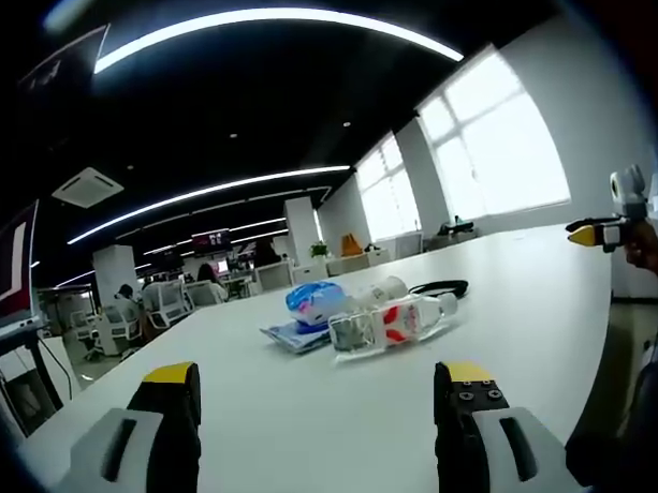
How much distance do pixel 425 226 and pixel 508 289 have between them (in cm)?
364.4

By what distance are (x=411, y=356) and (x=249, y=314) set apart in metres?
0.57

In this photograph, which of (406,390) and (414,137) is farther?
(414,137)

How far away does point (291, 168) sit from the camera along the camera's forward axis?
4.90 meters

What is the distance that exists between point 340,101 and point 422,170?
1.78 metres

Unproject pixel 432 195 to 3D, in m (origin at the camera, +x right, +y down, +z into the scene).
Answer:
(1.699, -0.856, 3.412)

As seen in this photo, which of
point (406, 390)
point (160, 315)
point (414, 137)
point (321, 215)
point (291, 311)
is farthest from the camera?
point (321, 215)

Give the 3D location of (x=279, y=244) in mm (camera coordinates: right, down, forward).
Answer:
(-1265, -45, 5732)

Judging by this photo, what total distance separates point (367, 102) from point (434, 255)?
10.626 feet

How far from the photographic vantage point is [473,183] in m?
2.58

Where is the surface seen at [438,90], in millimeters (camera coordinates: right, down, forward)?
(1726, -2481, 2632)

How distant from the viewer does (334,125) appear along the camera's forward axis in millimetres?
3781

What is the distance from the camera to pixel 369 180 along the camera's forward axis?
17.175 feet

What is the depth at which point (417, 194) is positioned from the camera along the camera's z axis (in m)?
3.78

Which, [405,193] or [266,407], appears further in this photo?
[405,193]

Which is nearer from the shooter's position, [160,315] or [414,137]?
[160,315]

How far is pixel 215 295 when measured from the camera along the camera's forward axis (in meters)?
2.99

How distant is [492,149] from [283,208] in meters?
4.96

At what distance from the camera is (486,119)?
79.26 inches

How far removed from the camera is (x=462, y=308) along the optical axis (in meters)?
0.33

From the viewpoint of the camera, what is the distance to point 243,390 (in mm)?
216

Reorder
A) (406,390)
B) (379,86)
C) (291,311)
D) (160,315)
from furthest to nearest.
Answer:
(379,86) → (160,315) → (291,311) → (406,390)

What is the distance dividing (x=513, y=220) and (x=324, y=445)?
2.94 meters
